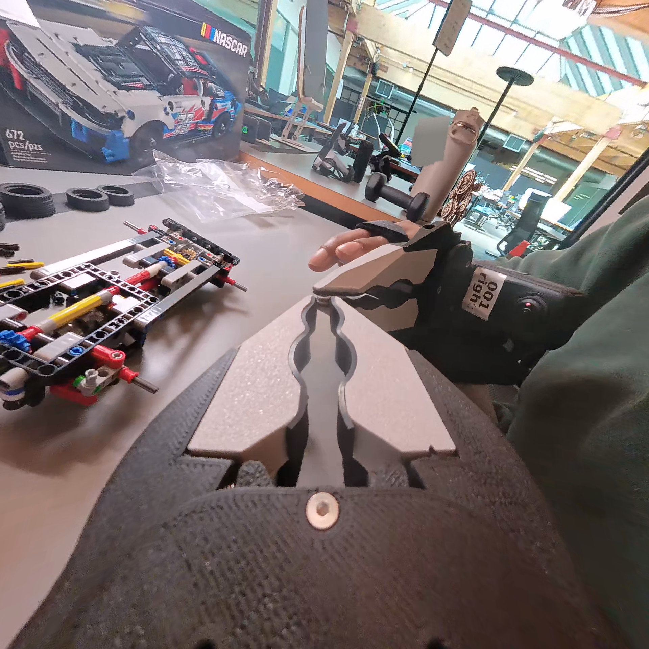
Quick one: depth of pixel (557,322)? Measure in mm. In camera coordinates, pixel (557,322) has a depth of 181 millimeters.
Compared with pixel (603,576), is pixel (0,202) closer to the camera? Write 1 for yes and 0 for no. 0
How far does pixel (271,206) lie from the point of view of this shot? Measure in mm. In camera coordinates, pixel (271,206) has a depth of 522 millimeters.
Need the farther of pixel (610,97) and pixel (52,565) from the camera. Of pixel (610,97) and pixel (52,565), the more remote from the camera is pixel (610,97).
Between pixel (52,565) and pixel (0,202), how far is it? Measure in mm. Measured in 3D, the distance from pixel (0,202) to pixel (52,565) is 371 millimeters.
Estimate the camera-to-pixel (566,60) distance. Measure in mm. In this image, the depth of pixel (566,60) is roughly 4169 millimeters.
